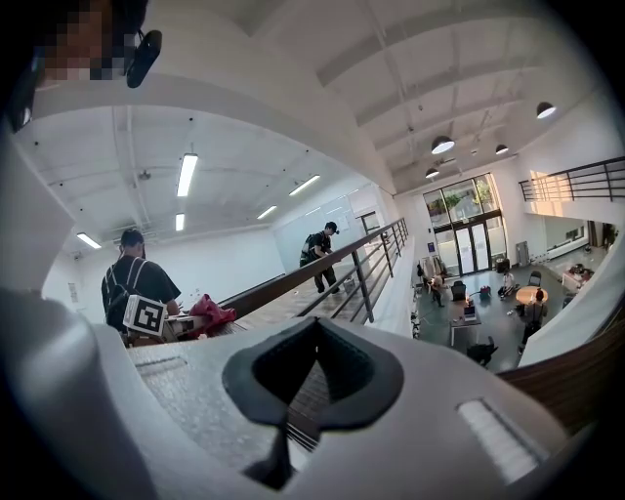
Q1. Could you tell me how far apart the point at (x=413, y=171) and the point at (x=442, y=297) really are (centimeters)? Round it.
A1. The real-world distance between the point at (x=413, y=171) and the point at (x=442, y=297) is approximately 544 cm.

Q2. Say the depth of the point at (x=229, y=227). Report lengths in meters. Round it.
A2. In camera coordinates, the point at (x=229, y=227) has a depth of 5.36 m.

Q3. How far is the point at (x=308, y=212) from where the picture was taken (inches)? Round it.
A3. The camera sees the point at (x=308, y=212) at a depth of 217 in.

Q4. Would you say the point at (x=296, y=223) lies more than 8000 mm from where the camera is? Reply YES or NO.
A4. NO

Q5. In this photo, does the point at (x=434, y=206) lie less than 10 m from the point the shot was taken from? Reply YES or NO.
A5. YES

